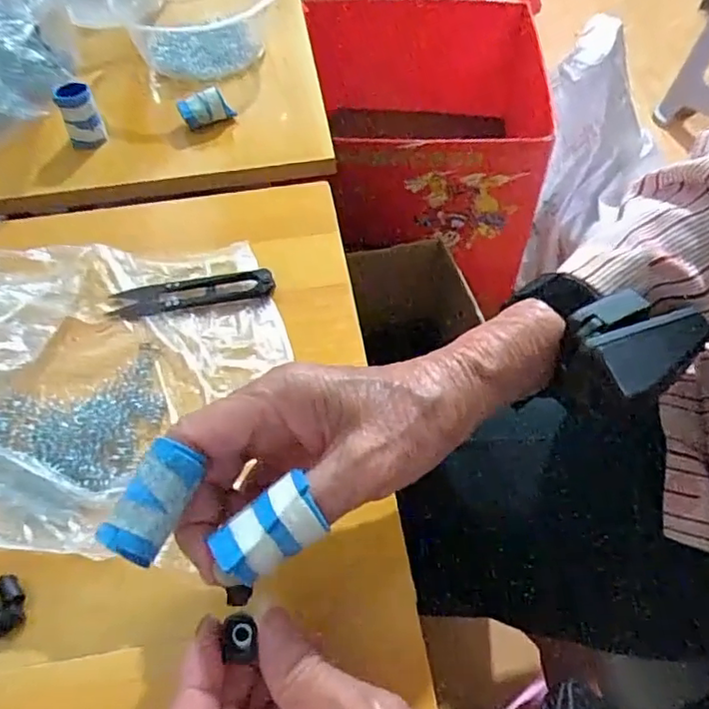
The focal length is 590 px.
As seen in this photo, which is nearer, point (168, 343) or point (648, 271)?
point (648, 271)

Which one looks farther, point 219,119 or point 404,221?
point 404,221

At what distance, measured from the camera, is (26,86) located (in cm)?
48.1

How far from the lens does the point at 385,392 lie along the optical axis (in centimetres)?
22.5

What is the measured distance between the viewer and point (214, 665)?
20.6 cm

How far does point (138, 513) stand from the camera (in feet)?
0.652

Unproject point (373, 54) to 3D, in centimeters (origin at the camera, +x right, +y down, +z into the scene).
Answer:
(3.3, -50.4, 99.9)

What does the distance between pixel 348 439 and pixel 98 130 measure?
36.9cm

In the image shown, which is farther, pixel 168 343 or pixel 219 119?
pixel 219 119

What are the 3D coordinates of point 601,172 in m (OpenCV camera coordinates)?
(0.377, -0.278, 0.908)

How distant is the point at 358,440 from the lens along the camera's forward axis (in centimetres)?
21.4

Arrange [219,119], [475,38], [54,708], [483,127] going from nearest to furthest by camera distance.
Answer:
1. [54,708]
2. [219,119]
3. [475,38]
4. [483,127]

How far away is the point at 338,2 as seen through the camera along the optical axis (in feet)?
3.040

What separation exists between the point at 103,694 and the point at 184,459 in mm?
124

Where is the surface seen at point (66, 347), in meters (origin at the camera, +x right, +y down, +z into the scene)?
(-0.171, -0.004, 0.353)

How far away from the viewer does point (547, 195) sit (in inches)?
36.05

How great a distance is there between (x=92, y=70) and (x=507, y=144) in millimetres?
455

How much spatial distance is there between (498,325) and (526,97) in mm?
964

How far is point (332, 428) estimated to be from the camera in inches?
8.61

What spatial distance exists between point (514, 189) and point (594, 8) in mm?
1317

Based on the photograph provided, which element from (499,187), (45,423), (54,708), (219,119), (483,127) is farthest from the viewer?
(483,127)

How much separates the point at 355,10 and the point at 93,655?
955 millimetres

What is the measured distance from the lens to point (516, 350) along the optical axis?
24.9 centimetres
